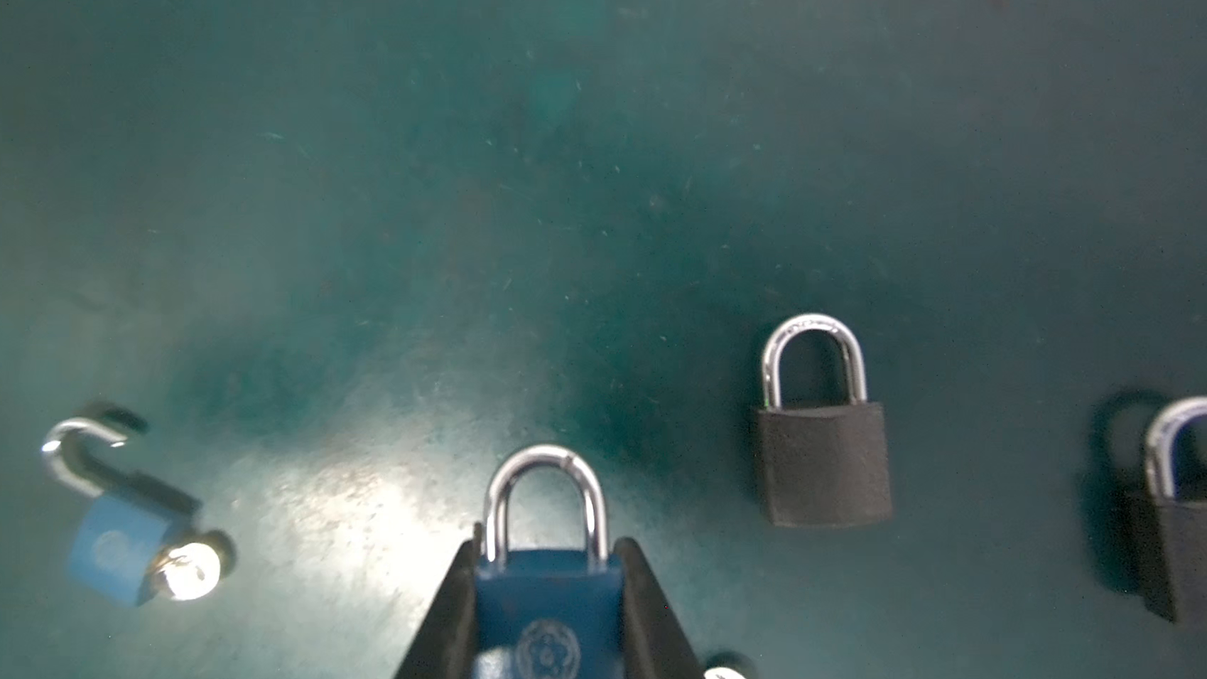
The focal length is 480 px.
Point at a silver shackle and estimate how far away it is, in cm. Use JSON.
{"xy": [541, 455], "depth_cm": 8.9}
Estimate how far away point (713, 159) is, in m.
0.140
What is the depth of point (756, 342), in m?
0.137
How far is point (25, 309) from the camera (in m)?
0.154
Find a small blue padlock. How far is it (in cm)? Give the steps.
Location: (138, 555)
Opposite edges: (45, 439), (173, 599)
Span in the image = sqrt((173 - 45)^2 + (599 - 439)^2) = 205 px
Physical span ≈ 6.3 cm
Distance from the camera = focal length * physical span / span in the image = 480 * 6.3 / 205 = 14.8 cm
